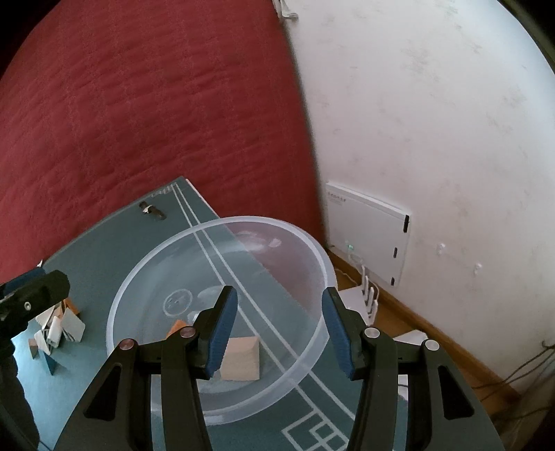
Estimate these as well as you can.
The camera sees the spot at (x=263, y=345) at a depth of 0.16 m.
Looking through the camera, the spot at (x=204, y=278) is about 0.23 m away.
From the lens, the spot at (x=372, y=153) is about 0.60 m away.
